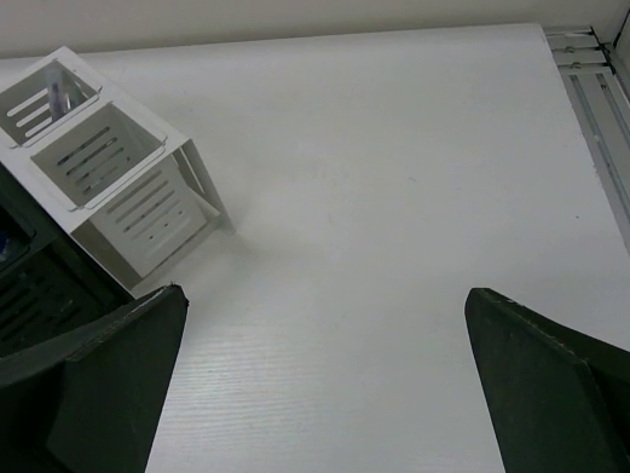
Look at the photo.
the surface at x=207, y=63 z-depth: 59.8 cm
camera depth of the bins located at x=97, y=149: 39.3 cm
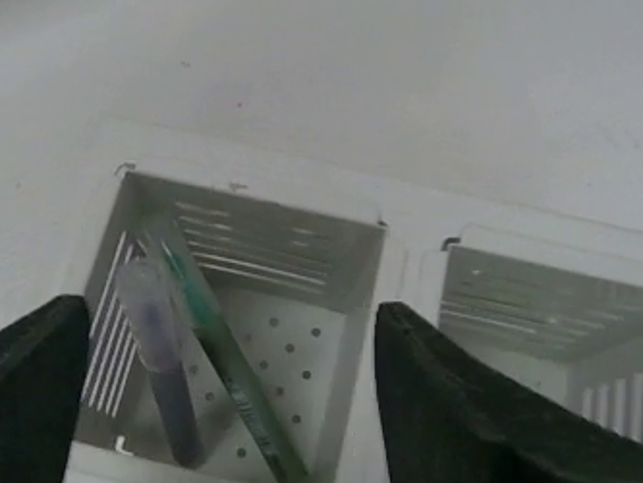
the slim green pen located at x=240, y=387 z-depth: 25.3 cm
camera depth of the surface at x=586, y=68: 38.1 cm
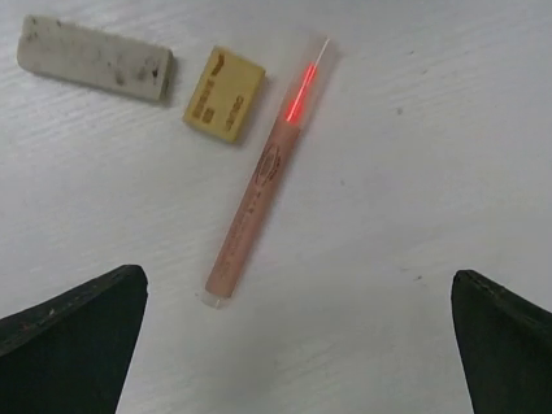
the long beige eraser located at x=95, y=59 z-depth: 19.7 cm
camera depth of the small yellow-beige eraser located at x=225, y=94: 19.8 cm
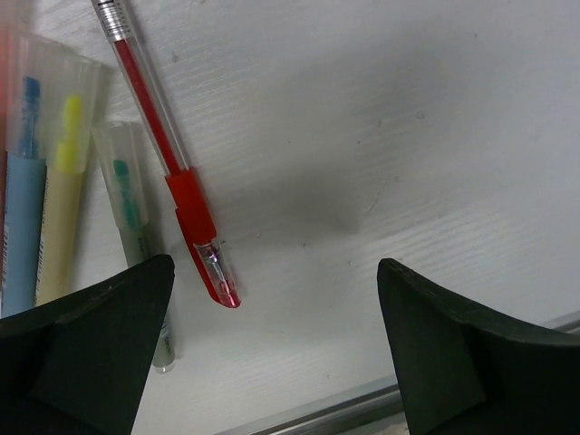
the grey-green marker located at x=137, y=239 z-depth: 13.9 cm
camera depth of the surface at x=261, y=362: 18.7 cm
